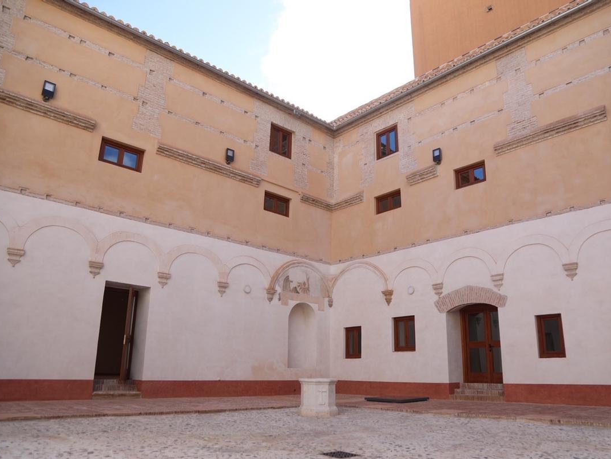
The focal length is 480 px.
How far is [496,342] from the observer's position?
35.4 ft

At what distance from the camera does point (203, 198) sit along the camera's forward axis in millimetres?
12122

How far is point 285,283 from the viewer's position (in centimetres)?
1328

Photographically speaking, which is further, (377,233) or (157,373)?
(377,233)

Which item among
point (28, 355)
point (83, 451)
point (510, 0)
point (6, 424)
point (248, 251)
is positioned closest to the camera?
point (83, 451)

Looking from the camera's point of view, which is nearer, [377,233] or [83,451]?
[83,451]

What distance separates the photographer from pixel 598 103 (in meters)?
9.76

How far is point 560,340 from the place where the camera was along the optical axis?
940cm

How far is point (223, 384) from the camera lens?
11472mm

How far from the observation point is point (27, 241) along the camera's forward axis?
30.1 feet

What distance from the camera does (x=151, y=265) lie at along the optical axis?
10.8 meters

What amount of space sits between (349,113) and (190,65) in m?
5.19

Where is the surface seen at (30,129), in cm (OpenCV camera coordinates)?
(-546, -199, 971)

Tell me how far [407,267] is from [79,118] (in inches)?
332

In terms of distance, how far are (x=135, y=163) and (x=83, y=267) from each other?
2.75 meters

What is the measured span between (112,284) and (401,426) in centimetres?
682

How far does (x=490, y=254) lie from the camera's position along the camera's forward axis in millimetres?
10756

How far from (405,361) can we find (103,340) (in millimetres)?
8934

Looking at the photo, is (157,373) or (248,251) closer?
(157,373)

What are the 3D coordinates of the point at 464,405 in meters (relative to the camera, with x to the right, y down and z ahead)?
(3.06, 3.38, 9.15)

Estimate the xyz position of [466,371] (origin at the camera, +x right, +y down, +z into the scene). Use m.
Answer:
(3.81, 3.34, 11.27)

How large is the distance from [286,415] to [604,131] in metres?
8.25

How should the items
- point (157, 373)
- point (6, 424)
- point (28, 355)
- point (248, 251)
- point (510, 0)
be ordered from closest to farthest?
1. point (6, 424)
2. point (28, 355)
3. point (157, 373)
4. point (248, 251)
5. point (510, 0)
